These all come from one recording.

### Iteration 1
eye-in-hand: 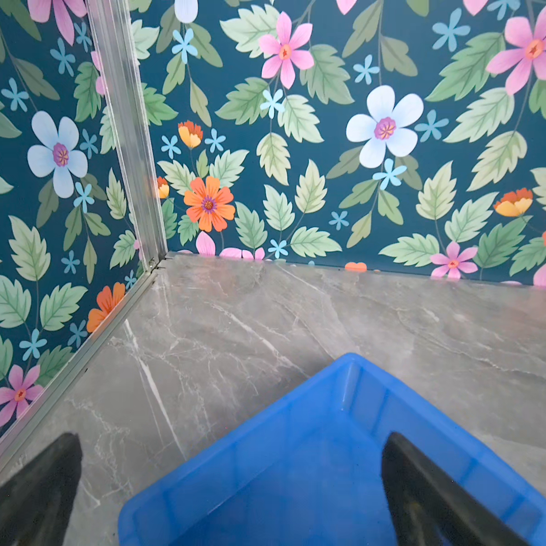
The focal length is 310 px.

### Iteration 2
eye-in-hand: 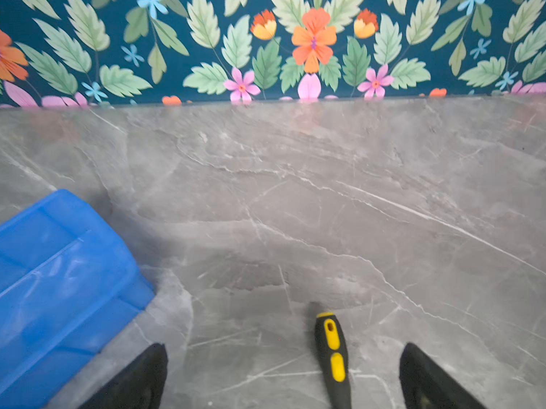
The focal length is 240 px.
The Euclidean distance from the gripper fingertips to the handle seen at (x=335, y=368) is 12.9 centimetres.
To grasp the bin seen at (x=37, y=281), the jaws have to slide left.
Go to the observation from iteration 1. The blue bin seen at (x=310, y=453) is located 18.1 centimetres from the end effector's fingertips.
